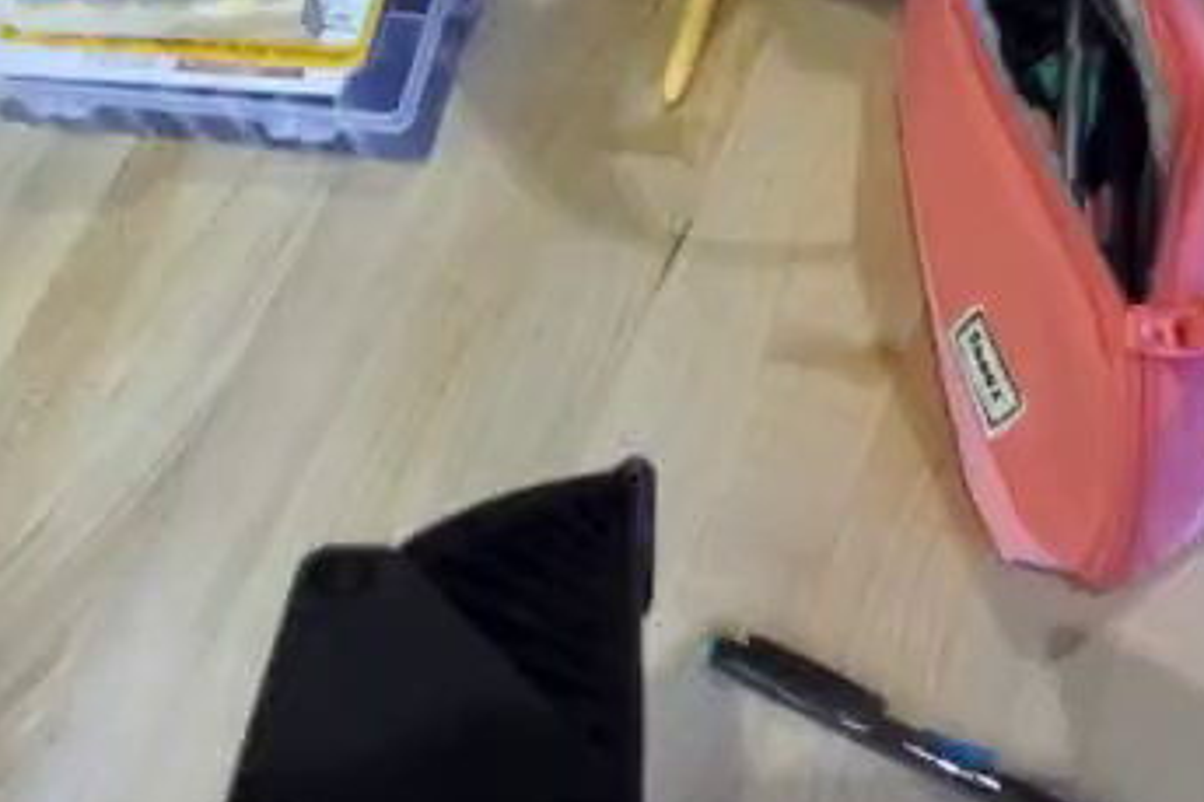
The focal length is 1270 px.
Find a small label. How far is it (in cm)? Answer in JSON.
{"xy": [988, 372], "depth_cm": 38.6}
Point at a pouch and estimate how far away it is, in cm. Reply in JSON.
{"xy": [1072, 113], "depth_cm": 41.3}
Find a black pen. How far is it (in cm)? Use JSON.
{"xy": [747, 656], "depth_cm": 39.5}
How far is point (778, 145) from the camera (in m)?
0.471
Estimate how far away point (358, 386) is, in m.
0.459
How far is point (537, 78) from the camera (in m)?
0.497
